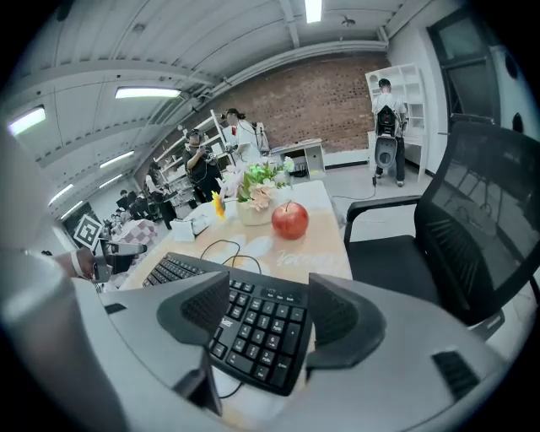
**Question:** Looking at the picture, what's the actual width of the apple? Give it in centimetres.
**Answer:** The real-world width of the apple is close to 7.5 cm.

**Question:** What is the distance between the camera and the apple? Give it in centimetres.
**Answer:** From the look of it, the apple is 24.6 cm from the camera.

